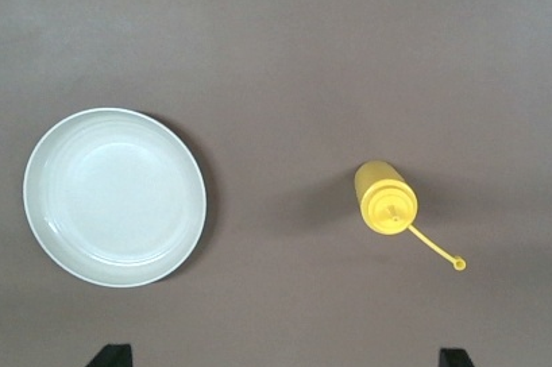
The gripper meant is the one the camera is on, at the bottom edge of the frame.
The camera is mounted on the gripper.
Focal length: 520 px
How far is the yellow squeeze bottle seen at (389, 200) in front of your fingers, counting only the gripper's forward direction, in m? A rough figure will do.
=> Estimated 0.27 metres.
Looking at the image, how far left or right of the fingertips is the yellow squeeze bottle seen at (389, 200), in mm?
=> Something like 67 millimetres to the right.
